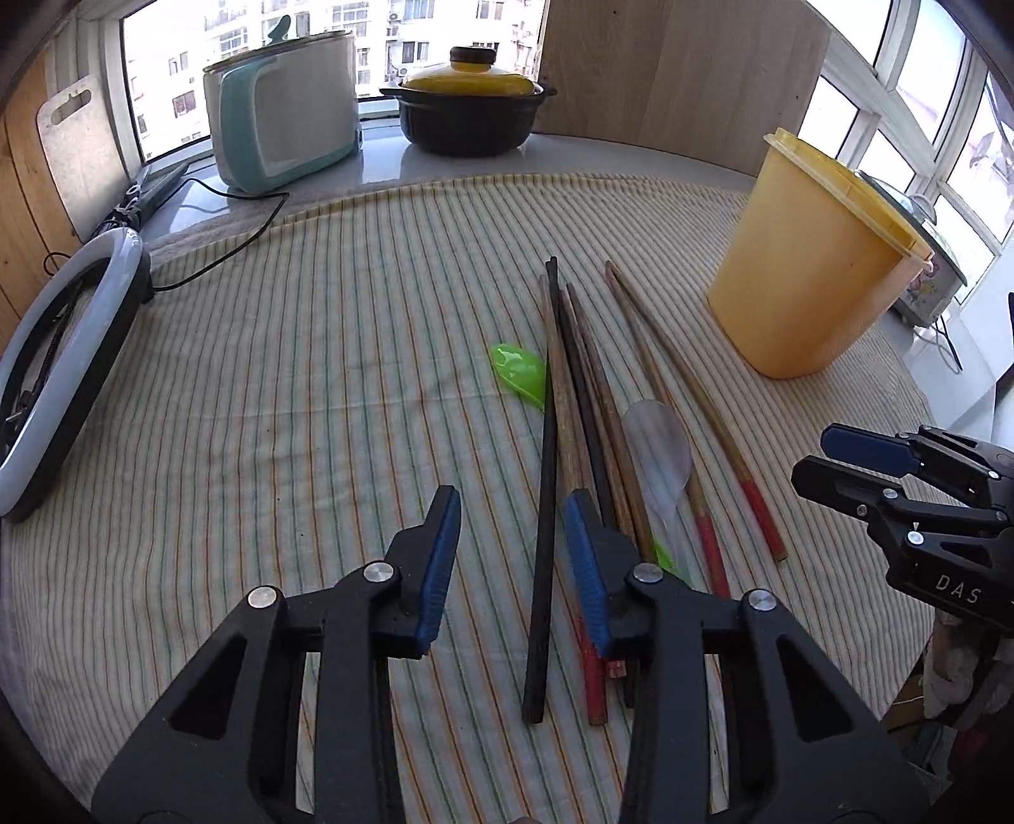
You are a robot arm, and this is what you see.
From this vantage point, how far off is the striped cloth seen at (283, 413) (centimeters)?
17 cm.
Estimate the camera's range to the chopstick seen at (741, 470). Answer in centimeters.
18 cm.
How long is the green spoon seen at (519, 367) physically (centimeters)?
4 cm.
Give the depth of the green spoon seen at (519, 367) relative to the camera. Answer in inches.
8 in.
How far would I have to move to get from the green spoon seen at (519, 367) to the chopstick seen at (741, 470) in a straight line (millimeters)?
131 mm.
